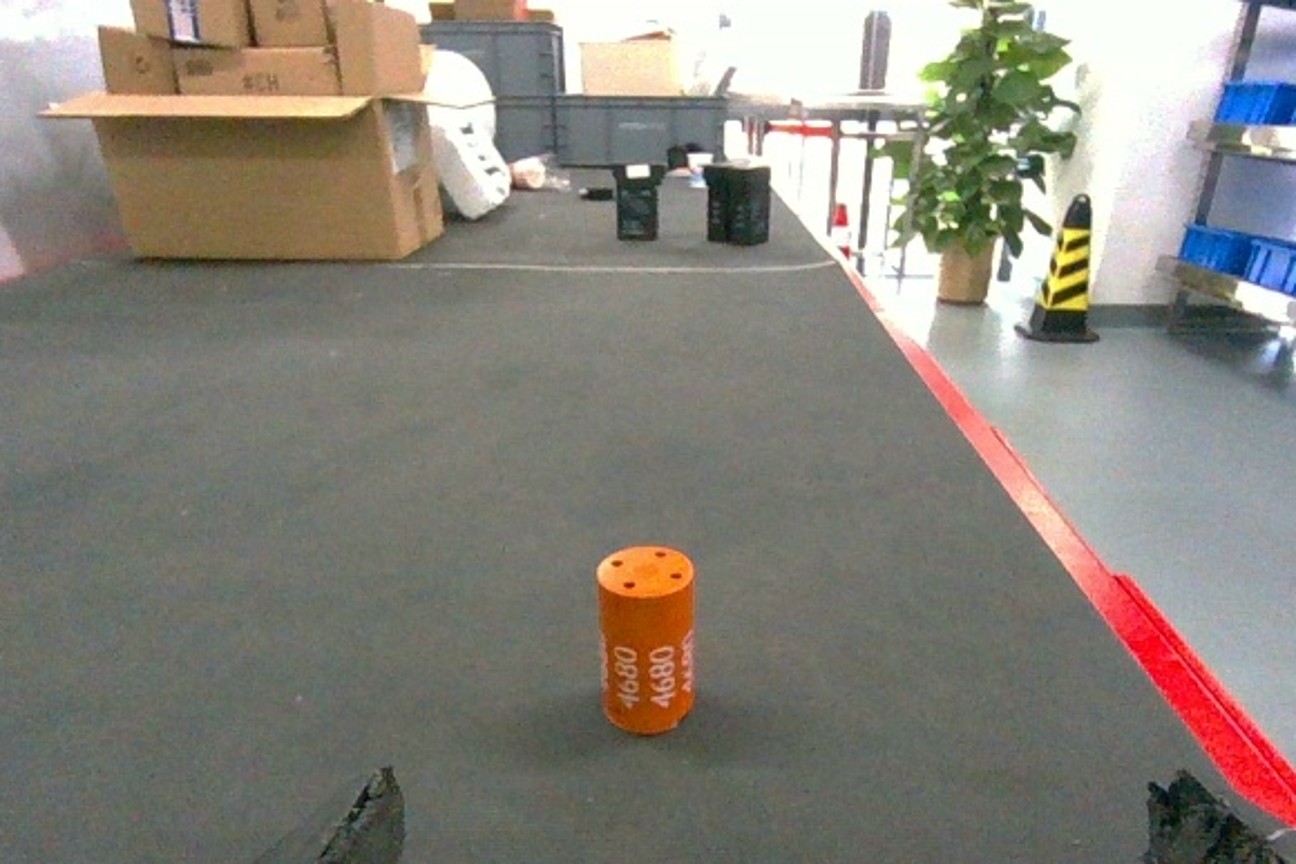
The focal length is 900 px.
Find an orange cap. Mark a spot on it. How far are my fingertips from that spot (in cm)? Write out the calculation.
Where the fingertips would meet: at (763, 758), depth ≈ 10.1 cm
Orange cap: at (644, 639), depth ≈ 40.2 cm
Forward = object depth − fingertip depth = 40.2 − 10.1 = 30.1 cm
Right of the fingertips ≈ -2.7 cm
Down from the fingertips ≈ 1.5 cm
Distance = √(forward² + right² + down²) = √(30.1² + (-2.7)² + 1.5²) = 30.3 cm
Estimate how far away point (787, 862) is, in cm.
36.1
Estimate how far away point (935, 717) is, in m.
0.442
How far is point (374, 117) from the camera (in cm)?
136.6
